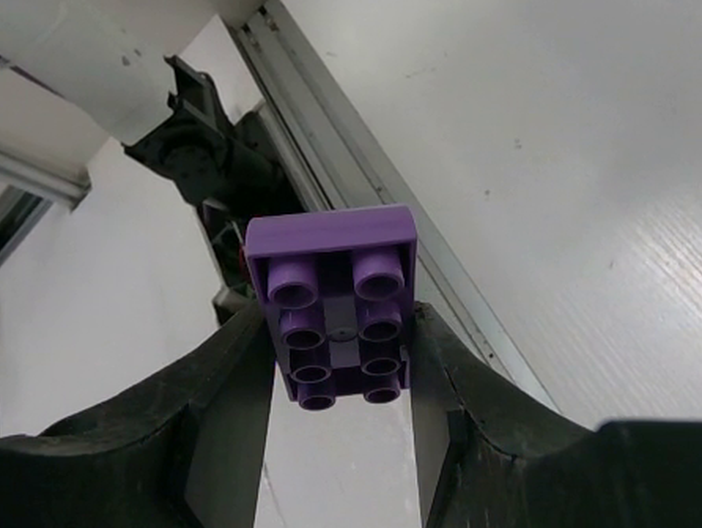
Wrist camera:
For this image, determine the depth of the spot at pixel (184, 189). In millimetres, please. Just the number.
500
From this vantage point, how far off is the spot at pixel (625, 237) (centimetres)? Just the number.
36.5
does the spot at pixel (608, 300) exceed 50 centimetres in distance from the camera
No.
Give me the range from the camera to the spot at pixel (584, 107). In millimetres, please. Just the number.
407
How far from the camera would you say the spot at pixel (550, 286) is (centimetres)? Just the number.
38.6
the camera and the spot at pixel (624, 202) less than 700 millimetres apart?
Yes.
